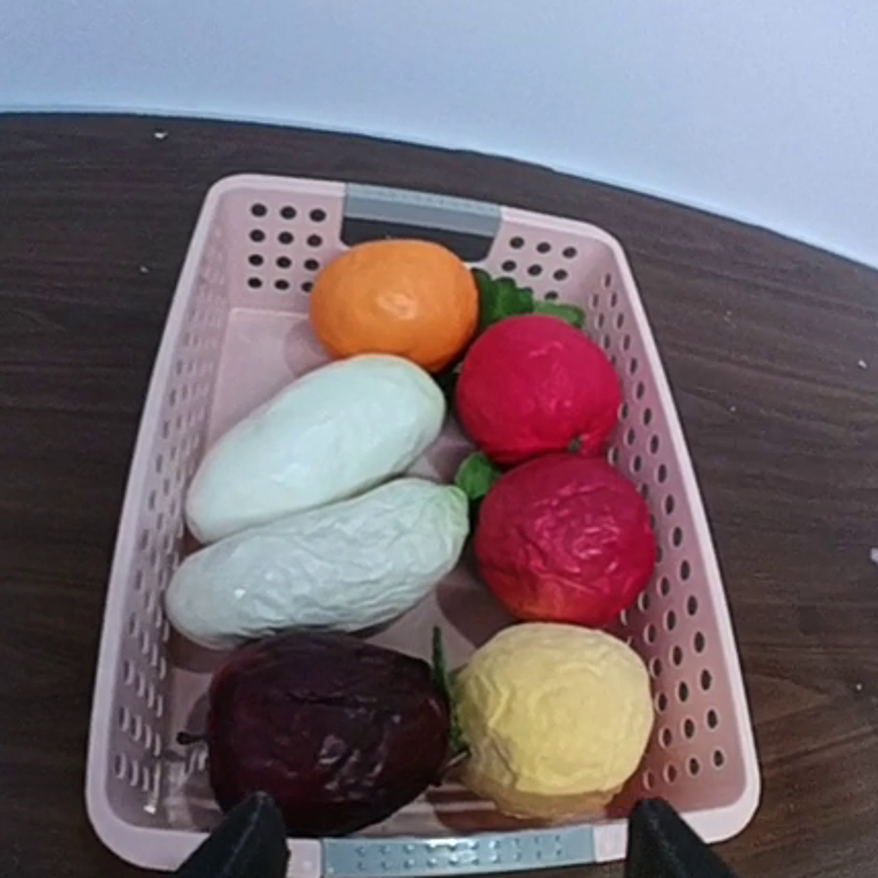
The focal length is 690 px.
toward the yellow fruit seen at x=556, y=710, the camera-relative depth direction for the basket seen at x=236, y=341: closer
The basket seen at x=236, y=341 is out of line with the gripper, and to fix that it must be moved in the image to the right.
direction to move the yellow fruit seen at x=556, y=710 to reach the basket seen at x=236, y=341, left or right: left
